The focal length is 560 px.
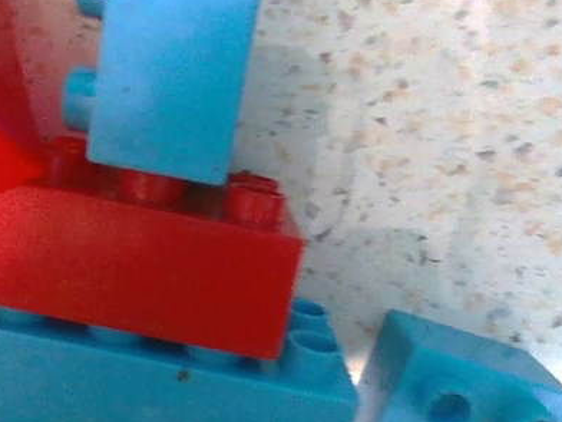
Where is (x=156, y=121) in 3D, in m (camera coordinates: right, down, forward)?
(-0.017, -0.012, 0.075)

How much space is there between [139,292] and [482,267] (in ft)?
0.23

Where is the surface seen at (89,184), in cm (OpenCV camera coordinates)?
(-2.8, -0.4, 8.0)

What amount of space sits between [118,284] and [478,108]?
0.07 meters

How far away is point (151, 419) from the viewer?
8.3cm

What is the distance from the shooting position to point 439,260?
0.374ft

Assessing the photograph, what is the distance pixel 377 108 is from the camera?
10.8cm

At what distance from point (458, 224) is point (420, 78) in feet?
0.09

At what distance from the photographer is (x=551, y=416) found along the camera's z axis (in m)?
0.10

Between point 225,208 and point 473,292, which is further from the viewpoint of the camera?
point 473,292

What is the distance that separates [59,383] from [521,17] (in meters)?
0.10

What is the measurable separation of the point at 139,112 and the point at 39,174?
0.054 feet

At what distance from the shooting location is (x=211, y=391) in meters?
0.08

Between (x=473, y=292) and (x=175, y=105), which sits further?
(x=473, y=292)

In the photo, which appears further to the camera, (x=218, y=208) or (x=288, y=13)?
(x=288, y=13)

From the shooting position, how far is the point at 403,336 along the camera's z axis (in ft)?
0.34

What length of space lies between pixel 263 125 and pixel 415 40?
0.03 metres

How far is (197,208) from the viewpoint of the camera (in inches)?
3.20

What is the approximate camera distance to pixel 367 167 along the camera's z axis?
110 mm

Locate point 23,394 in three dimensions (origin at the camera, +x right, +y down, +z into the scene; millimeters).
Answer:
(-39, 28, 80)

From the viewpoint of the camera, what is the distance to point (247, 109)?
0.11 m
